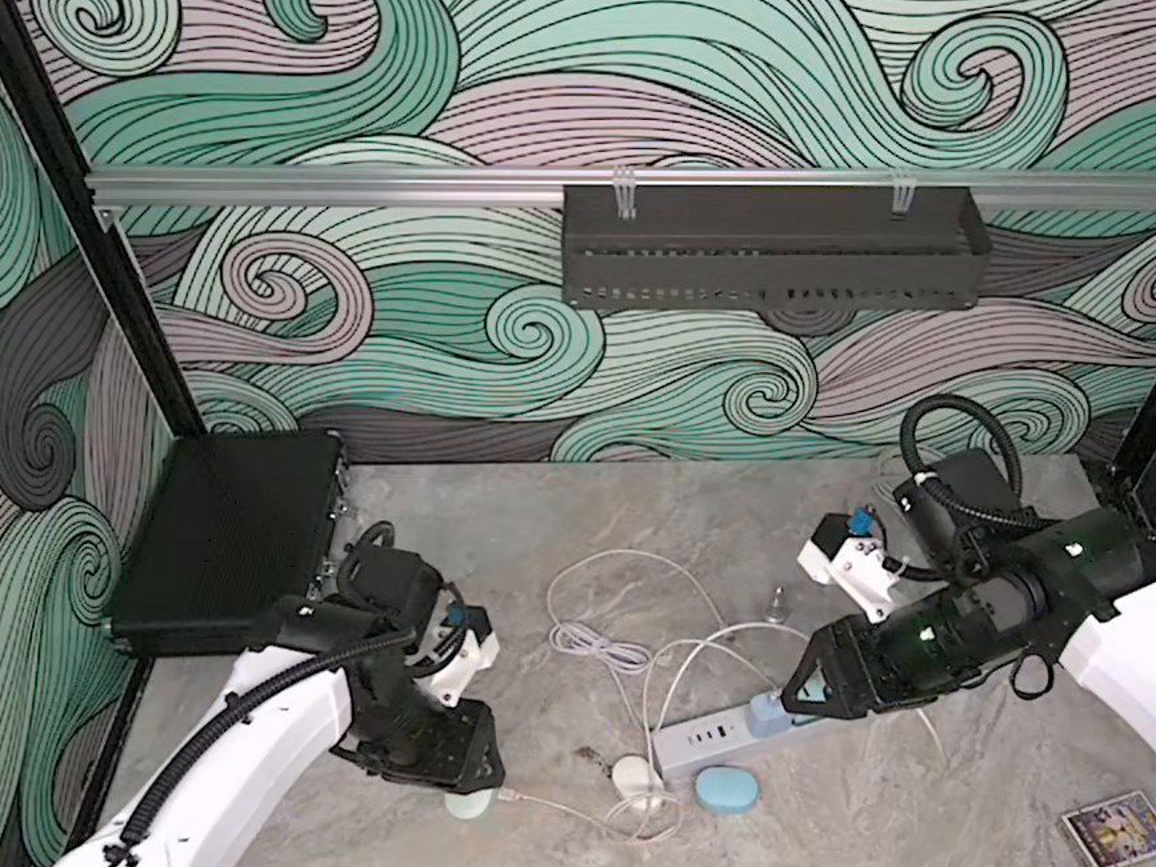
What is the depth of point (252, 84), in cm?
91.0
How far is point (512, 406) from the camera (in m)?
1.207
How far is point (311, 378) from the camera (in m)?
1.170
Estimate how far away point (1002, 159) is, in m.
0.967
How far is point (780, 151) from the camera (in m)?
0.960
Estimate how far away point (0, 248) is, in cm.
87.7
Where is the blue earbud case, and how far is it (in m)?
(723, 790), 0.936 m
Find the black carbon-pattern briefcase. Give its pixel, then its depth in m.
(232, 539), 1.090 m
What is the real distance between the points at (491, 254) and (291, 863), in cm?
65.3
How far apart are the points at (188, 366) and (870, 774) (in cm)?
91.0
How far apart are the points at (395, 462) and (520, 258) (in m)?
0.334
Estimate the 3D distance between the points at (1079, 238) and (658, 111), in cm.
47.4
